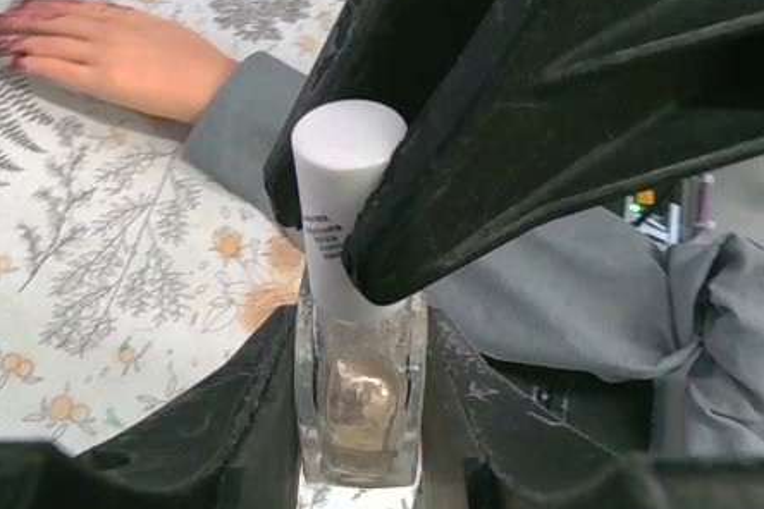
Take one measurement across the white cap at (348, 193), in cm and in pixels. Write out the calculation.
True span ≈ 3.2 cm
Edges: (348, 100), (348, 320)
Apparent span = 320 − 100 = 220 px
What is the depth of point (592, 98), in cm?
10.3
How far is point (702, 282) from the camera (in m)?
0.421
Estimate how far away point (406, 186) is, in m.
0.093
